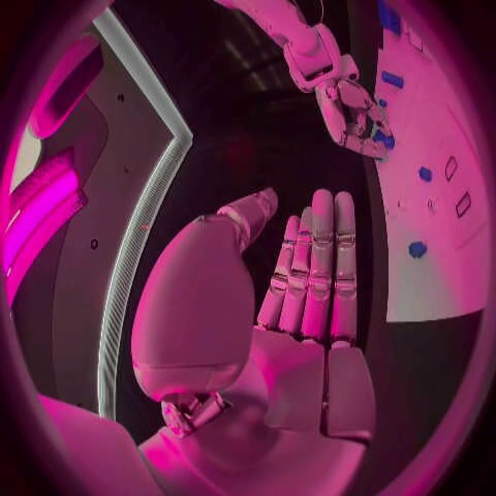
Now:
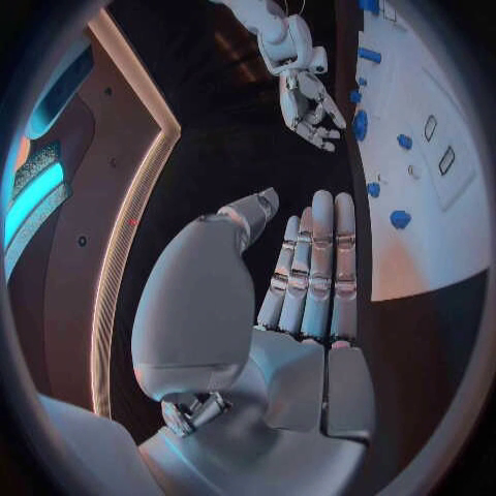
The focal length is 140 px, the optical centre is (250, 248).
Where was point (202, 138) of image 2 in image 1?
[214, 147]
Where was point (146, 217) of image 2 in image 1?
[157, 224]
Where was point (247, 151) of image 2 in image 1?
[260, 162]
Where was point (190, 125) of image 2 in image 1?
[202, 134]
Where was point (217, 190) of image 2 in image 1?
[230, 201]
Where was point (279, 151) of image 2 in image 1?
[292, 162]
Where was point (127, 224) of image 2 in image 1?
[139, 230]
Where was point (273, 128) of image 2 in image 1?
[286, 139]
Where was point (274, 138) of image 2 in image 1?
[287, 150]
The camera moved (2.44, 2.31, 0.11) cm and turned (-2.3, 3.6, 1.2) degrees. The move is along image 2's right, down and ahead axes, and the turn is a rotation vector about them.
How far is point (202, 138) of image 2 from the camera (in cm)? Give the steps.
Same point in image 1: (214, 147)
Lens distortion: too large to triangulate
Depth ~ 111.2 cm
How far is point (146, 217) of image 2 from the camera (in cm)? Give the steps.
Same point in image 1: (157, 224)
Lens distortion: too large to triangulate
Depth ~ 114.0 cm
